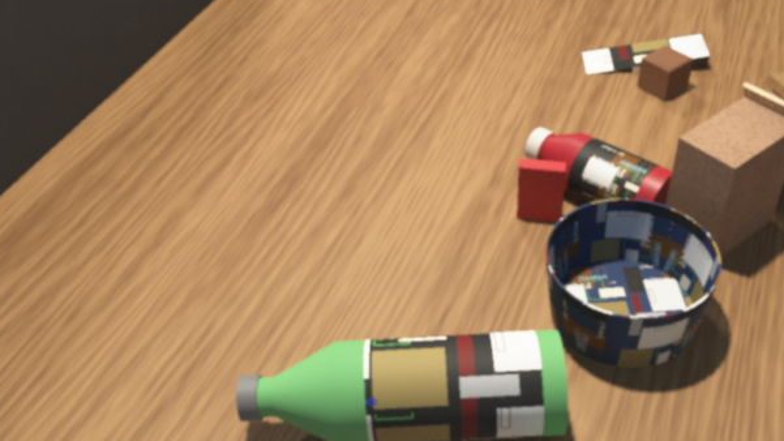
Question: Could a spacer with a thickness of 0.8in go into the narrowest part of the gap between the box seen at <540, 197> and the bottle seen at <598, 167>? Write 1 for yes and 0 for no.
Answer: 0

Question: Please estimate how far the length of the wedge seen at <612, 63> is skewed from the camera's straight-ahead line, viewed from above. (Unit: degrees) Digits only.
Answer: 83

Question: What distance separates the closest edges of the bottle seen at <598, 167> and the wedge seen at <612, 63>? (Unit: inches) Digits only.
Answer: 5.9

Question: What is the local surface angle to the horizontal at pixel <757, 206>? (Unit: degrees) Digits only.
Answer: 90

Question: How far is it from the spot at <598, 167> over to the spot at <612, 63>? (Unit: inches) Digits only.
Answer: 9.1

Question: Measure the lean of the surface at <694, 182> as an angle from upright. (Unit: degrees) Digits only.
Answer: 0

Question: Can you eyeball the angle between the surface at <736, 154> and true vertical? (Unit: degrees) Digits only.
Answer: 90

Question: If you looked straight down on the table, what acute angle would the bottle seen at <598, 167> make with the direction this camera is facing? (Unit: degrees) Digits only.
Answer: 44

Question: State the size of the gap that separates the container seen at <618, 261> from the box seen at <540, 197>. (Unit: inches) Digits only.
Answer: 1.9

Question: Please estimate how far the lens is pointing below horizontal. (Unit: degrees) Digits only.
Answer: 42

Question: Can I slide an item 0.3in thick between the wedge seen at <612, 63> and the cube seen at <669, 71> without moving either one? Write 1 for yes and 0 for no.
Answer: 0

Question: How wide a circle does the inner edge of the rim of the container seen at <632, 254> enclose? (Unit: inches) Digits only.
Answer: 4.7

